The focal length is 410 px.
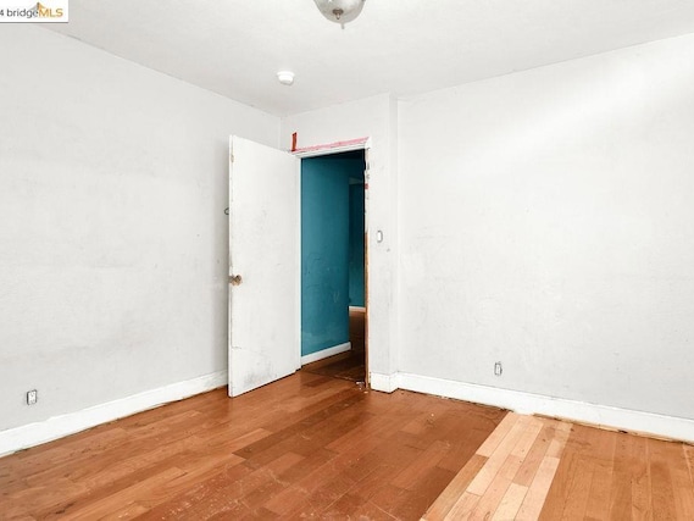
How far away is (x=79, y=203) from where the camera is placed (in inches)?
113

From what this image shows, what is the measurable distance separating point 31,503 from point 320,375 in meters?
2.48

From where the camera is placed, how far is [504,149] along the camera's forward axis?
10.7ft

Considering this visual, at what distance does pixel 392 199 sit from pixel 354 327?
3.41m

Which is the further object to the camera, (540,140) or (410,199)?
(410,199)

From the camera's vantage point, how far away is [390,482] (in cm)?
217

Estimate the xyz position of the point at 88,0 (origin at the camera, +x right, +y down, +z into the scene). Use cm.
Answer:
(-148, -149, 238)

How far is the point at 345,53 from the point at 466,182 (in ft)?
4.61

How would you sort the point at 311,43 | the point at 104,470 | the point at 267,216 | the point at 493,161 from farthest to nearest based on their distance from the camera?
the point at 267,216 → the point at 493,161 → the point at 311,43 → the point at 104,470

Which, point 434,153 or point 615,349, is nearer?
point 615,349

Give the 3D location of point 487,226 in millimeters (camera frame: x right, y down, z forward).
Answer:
(1156, -281, 3323)

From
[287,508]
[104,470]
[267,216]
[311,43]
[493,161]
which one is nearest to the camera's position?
[287,508]

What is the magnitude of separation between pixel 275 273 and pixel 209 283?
0.62m

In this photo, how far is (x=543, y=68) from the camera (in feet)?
10.1

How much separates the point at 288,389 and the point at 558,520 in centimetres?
240

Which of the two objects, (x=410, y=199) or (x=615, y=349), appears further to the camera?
(x=410, y=199)

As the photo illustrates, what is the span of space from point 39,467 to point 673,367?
12.9ft

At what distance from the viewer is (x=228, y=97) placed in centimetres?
383

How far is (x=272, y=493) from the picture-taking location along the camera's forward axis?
2.08 meters

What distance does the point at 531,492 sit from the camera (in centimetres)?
207

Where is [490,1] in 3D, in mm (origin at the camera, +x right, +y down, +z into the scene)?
(825, -1481, 2311)

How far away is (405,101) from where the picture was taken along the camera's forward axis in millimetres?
3744

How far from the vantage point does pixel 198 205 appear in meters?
3.60
